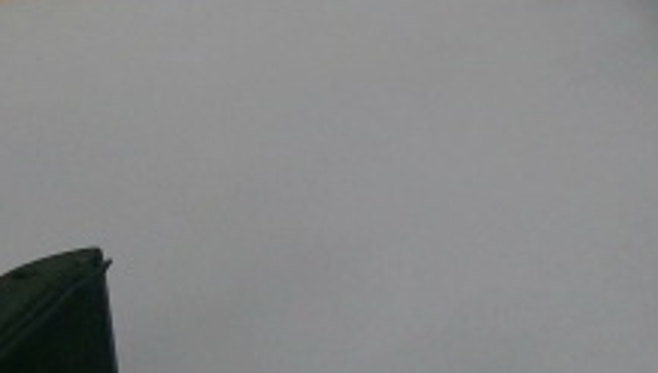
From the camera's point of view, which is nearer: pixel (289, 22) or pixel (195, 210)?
pixel (195, 210)
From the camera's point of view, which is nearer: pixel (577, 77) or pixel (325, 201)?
pixel (325, 201)
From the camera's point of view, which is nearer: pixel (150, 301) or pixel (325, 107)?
pixel (150, 301)
